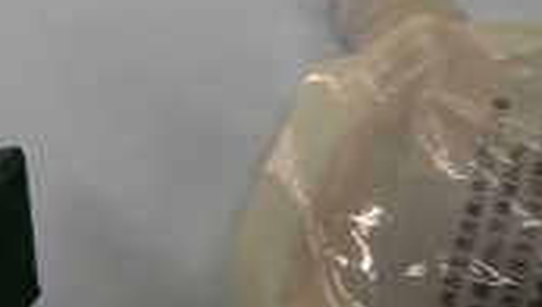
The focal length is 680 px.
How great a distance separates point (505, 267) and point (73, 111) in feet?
0.280

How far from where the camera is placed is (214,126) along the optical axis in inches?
5.22

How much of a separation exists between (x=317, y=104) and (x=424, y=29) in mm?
24

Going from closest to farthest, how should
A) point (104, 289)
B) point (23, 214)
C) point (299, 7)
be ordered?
point (23, 214) < point (104, 289) < point (299, 7)

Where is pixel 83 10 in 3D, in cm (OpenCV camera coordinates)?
(-4.2, -3.2, 15.0)

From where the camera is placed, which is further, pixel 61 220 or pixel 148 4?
pixel 148 4

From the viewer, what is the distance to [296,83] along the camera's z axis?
0.453 ft

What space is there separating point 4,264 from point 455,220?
0.065 metres

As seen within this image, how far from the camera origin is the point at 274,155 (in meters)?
0.125

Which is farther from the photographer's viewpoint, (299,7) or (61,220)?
(299,7)

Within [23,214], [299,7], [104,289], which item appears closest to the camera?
[23,214]

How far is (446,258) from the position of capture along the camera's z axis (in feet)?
0.337

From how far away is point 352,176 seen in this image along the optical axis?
113 mm

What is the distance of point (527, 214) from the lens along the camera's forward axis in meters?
0.103

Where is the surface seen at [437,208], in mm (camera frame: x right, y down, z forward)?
(25, 8, 107)

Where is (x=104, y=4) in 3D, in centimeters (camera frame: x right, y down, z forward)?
(-3.7, -3.3, 15.1)

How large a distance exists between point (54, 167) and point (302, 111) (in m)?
0.048

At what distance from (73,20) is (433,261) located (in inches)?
3.68

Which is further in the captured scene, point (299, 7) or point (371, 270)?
point (299, 7)

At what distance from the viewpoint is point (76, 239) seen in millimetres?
120

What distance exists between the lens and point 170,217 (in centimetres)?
12.2

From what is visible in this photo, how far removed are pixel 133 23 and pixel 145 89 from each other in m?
0.019

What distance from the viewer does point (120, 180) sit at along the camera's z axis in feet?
0.415
